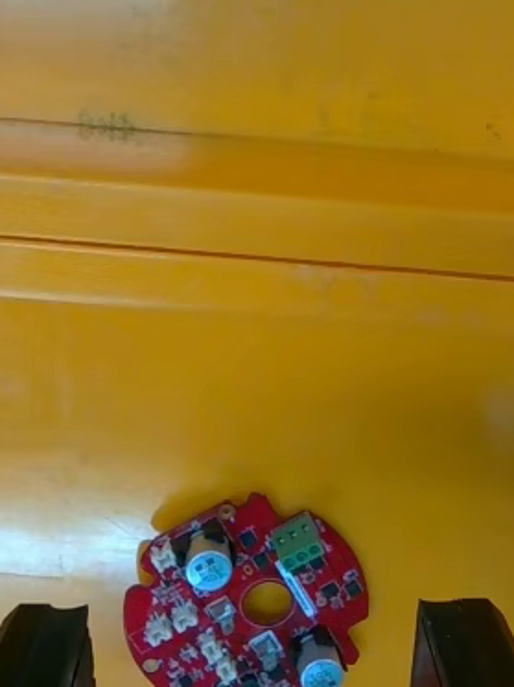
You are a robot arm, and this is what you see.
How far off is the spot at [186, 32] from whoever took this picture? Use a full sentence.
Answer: The spot at [186, 32] sits 21.0 centimetres from the camera.
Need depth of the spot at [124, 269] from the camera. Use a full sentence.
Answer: The spot at [124, 269] sits 17.1 centimetres from the camera.
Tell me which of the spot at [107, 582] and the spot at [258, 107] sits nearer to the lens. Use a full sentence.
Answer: The nearer to the camera, of the spot at [107, 582] and the spot at [258, 107], is the spot at [258, 107].
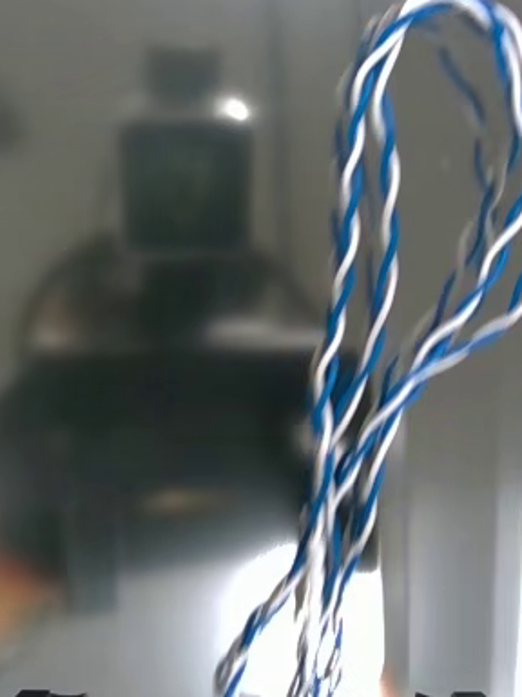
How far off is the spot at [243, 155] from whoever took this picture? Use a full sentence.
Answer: The spot at [243, 155] sits 10.5 centimetres from the camera.
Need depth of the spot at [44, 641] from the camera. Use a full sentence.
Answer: The spot at [44, 641] sits 12.3 centimetres from the camera.
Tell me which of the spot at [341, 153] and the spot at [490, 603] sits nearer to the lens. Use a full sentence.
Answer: The nearer to the camera, of the spot at [341, 153] and the spot at [490, 603], is the spot at [341, 153].
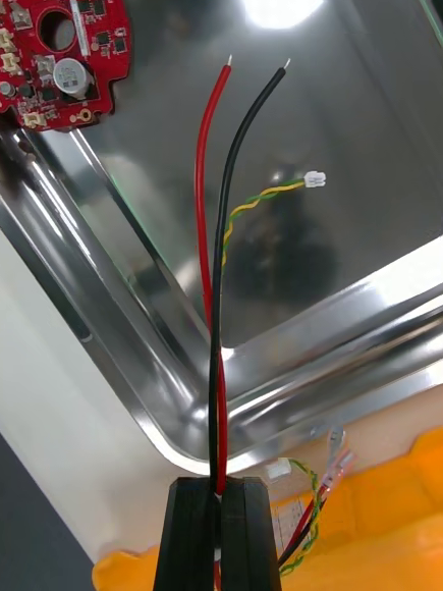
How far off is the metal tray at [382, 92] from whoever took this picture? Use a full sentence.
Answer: The metal tray at [382, 92] sits 19.4 centimetres from the camera.
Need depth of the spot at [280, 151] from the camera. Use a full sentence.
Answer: The spot at [280, 151] sits 20.7 centimetres from the camera.
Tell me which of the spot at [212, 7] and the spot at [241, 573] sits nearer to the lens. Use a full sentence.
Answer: The nearer to the camera, of the spot at [212, 7] and the spot at [241, 573], is the spot at [241, 573].
